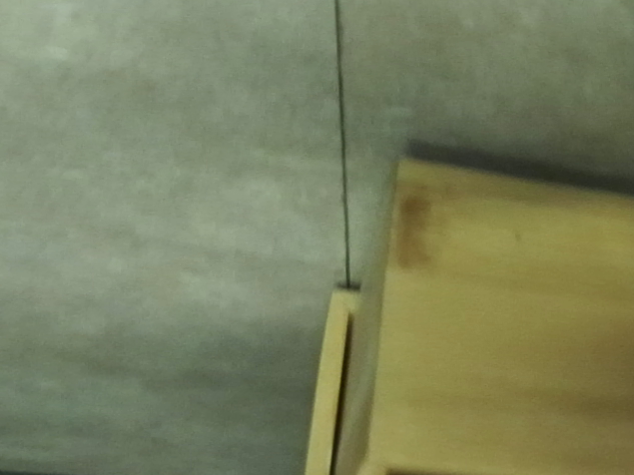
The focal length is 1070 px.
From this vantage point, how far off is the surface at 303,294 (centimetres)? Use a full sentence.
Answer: The estimated depth of the surface at 303,294 from the camera is 32.6cm.
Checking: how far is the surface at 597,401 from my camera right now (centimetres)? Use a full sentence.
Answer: The surface at 597,401 is at a depth of 21.2cm.
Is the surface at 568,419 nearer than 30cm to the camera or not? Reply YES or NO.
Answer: YES.
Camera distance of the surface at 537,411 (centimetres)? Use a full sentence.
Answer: The distance from the camera to the surface at 537,411 is 21.0cm.
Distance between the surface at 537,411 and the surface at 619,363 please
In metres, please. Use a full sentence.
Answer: The distance of the surface at 537,411 from the surface at 619,363 is about 0.022m.
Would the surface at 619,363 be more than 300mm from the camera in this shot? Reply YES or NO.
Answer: NO.
